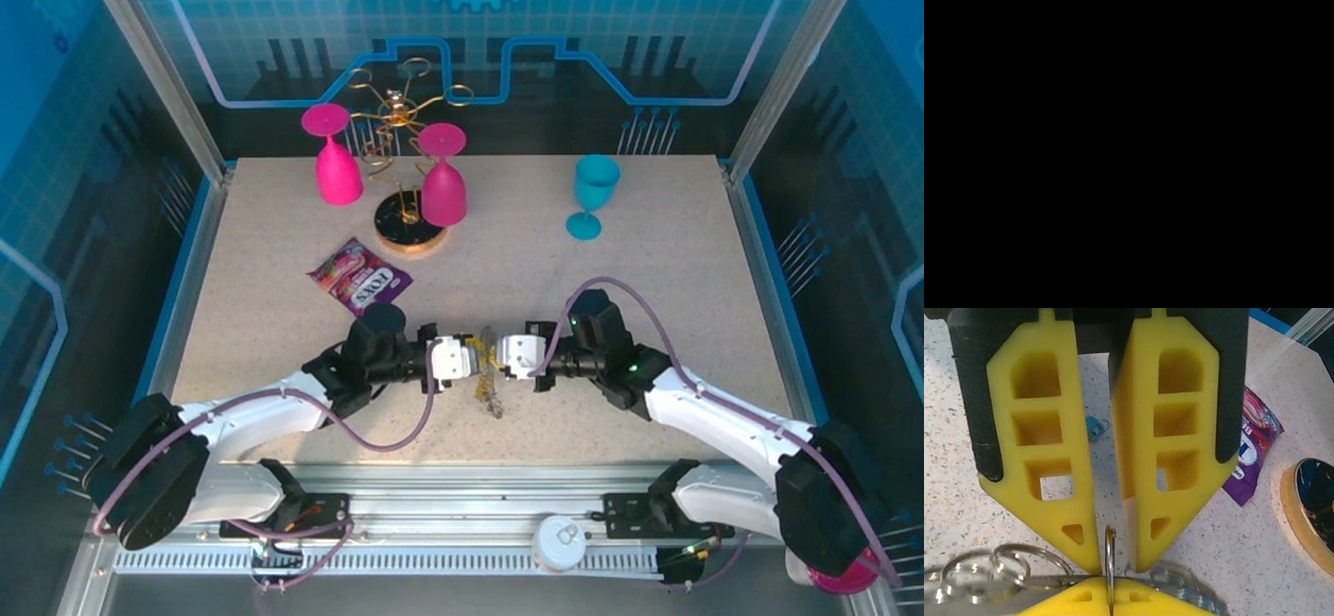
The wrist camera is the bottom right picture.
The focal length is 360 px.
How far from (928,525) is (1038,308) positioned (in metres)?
0.190

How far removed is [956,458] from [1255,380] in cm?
45.2

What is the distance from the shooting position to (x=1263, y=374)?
580mm

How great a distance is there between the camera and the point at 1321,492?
43.7 cm

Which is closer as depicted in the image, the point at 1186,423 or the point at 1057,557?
the point at 1186,423

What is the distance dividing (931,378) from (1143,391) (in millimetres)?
251

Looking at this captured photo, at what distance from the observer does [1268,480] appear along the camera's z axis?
1.417ft

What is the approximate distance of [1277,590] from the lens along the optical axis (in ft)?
1.131

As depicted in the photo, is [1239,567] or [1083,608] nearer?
[1083,608]

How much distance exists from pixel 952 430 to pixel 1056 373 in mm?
209

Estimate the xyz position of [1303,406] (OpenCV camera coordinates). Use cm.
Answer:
(27.9, -9.0, 59.2)

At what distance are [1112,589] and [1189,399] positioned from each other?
0.048 m

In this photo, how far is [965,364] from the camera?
0.076 m

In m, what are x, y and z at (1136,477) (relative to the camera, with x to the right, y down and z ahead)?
(0.002, 0.004, 0.089)

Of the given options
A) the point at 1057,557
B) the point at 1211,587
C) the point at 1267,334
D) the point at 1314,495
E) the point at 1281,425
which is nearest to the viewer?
the point at 1057,557

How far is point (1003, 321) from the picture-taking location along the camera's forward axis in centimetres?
7.7

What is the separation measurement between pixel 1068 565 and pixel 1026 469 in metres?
0.163

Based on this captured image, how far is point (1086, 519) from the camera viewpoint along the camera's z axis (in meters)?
0.087

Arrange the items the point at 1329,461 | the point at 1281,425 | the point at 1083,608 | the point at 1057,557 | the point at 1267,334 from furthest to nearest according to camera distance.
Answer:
the point at 1267,334 → the point at 1329,461 → the point at 1281,425 → the point at 1057,557 → the point at 1083,608

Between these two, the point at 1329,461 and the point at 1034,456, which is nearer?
the point at 1034,456

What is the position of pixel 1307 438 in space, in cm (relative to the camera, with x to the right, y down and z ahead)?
(26.0, -3.4, 53.9)

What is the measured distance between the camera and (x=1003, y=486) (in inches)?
3.24

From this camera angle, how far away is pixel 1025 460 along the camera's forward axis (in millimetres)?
82
